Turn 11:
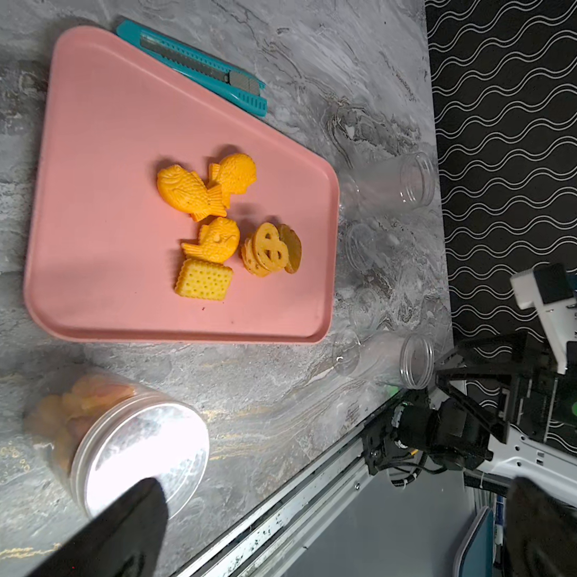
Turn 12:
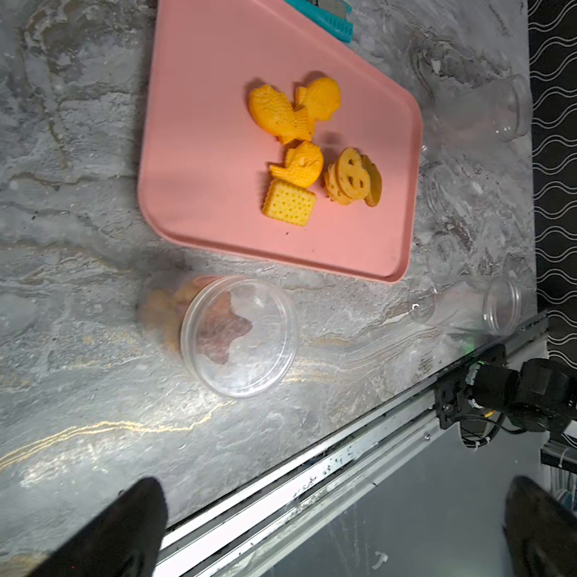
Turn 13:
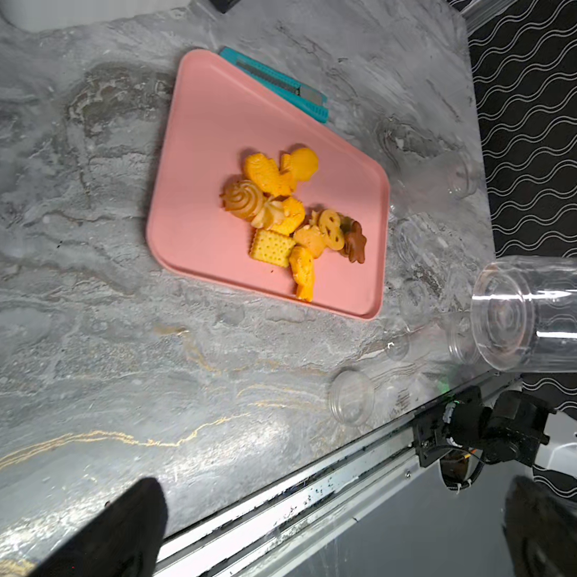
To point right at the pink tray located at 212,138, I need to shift 12.8 cm left and 6.2 cm up.
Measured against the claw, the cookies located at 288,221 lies left.
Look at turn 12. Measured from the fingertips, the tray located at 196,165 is 27.2 cm away.
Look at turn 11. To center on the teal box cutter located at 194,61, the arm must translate left.
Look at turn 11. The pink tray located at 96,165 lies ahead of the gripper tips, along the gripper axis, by 22.3 cm.
